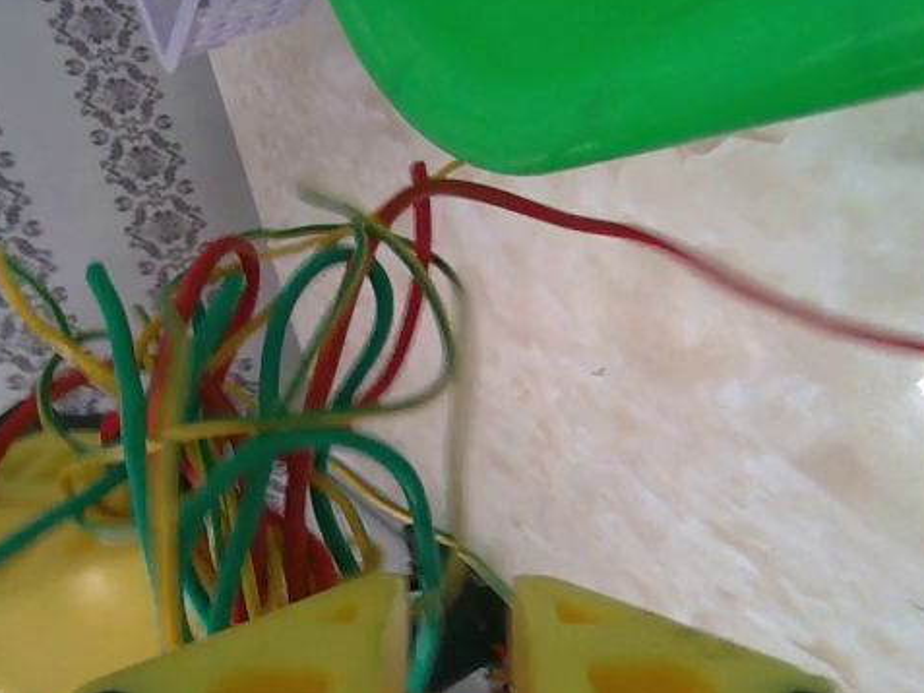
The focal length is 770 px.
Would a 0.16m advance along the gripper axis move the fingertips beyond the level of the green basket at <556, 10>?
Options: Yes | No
Yes

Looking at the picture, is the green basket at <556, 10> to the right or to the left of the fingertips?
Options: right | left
right

